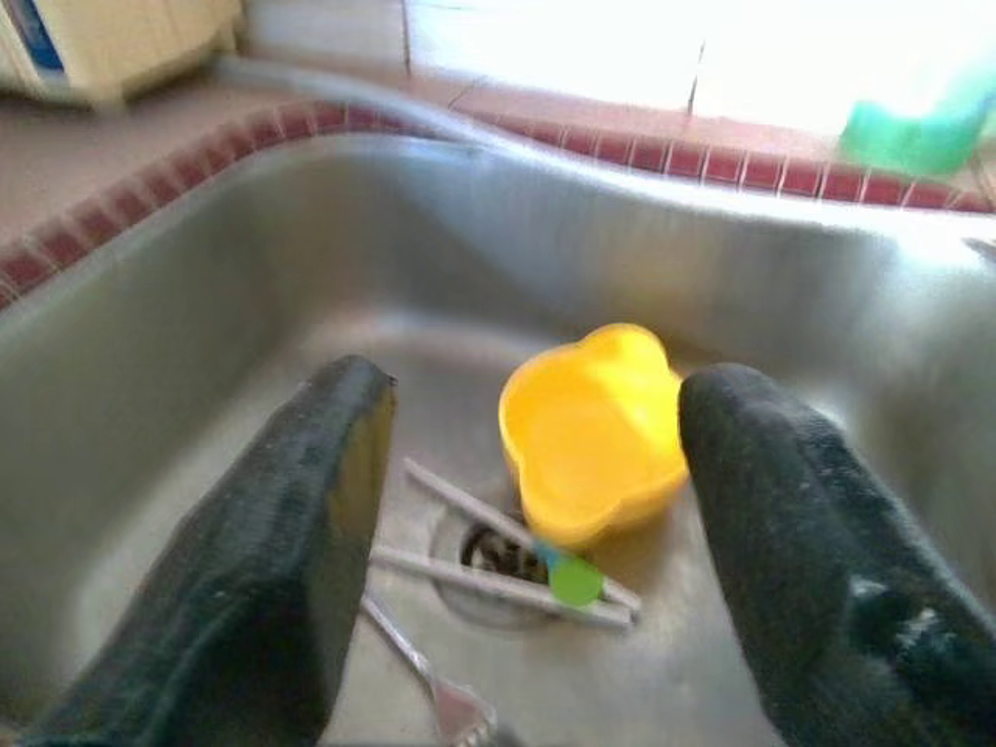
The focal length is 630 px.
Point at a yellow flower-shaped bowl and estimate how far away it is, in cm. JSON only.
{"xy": [596, 427], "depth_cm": 31.9}
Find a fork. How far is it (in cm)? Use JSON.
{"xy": [438, 685], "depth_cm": 28.6}
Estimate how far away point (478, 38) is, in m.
0.391
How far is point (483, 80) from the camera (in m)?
0.399
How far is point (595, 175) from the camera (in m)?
0.317
